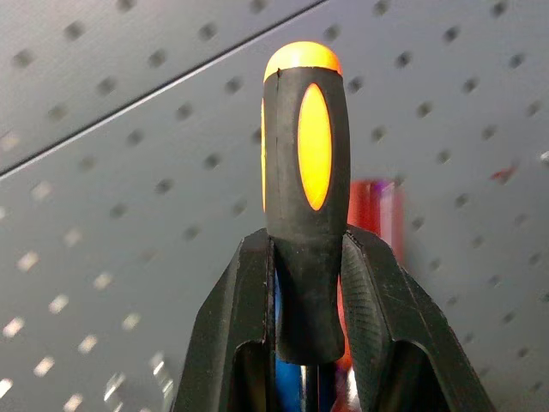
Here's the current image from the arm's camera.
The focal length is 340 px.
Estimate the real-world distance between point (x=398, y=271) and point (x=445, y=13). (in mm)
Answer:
Best guess: 153mm.
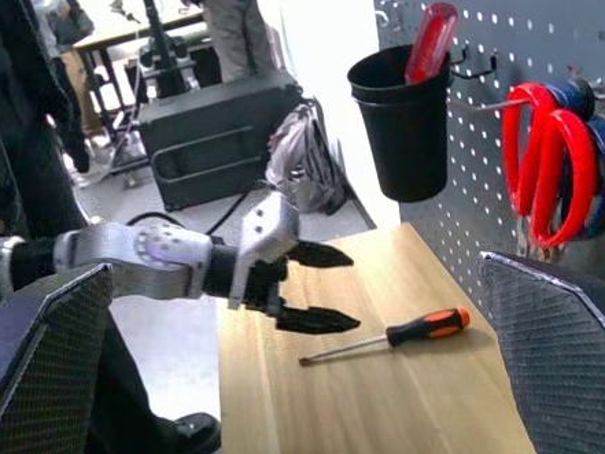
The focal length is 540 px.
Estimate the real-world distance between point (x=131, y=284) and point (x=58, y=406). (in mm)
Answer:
Best guess: 393mm.
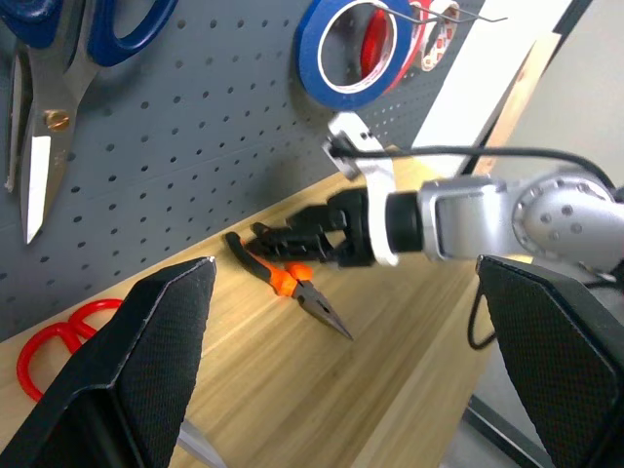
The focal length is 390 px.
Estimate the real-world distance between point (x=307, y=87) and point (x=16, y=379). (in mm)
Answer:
Best guess: 320mm.
